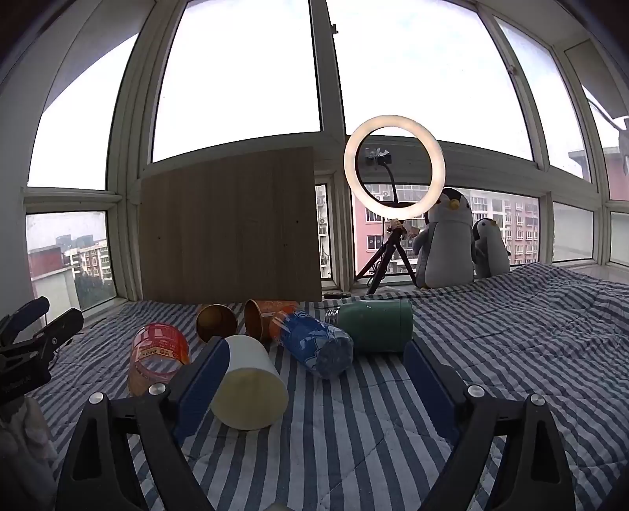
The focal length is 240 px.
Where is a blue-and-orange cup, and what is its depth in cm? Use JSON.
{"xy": [315, 342], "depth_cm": 27.2}
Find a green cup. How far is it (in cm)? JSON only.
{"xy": [376, 326], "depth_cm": 31.5}
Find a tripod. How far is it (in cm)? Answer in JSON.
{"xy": [392, 248], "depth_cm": 59.6}
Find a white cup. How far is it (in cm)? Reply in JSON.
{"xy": [252, 385], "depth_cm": 19.4}
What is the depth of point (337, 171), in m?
0.63
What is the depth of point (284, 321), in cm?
33.8
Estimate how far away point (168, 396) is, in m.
0.06
